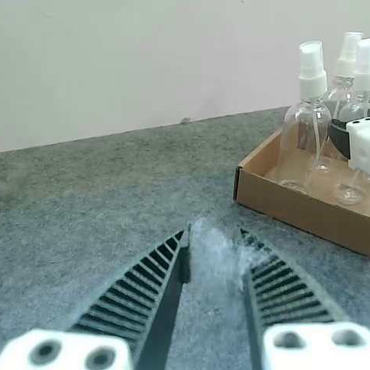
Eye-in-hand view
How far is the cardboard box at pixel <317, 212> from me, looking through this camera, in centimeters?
28.8 centimeters

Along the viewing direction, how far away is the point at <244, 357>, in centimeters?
21.3 centimeters

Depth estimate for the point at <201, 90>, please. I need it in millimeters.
482 millimeters

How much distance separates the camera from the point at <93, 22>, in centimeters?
39.1 centimeters

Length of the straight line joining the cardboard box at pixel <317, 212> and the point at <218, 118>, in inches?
10.1 inches

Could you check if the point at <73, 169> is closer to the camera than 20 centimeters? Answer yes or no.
no

